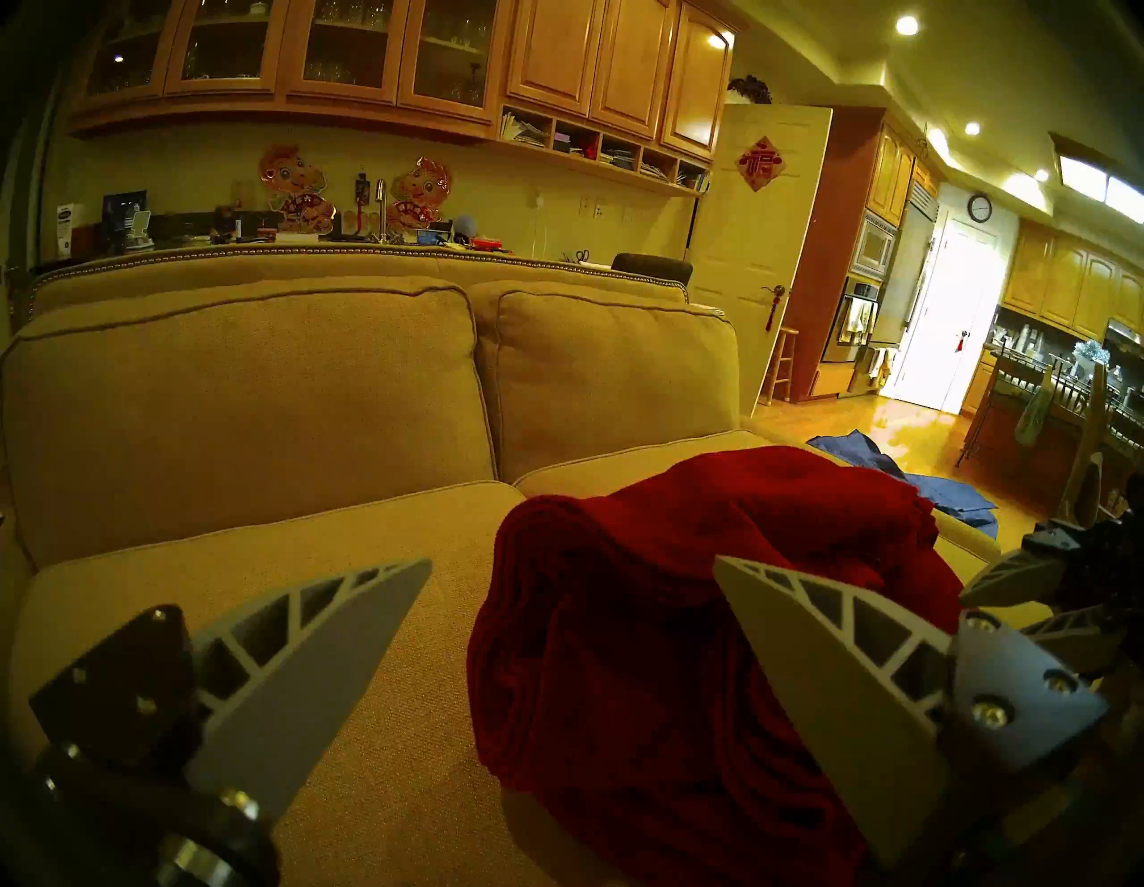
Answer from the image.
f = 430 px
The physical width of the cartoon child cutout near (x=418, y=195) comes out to 245 mm.
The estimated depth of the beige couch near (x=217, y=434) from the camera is 422 mm.
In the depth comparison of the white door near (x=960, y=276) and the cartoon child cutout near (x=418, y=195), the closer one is the cartoon child cutout.
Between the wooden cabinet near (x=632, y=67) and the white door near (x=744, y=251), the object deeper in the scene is the white door.
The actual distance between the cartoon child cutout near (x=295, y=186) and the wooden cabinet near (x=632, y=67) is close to 1645 mm.
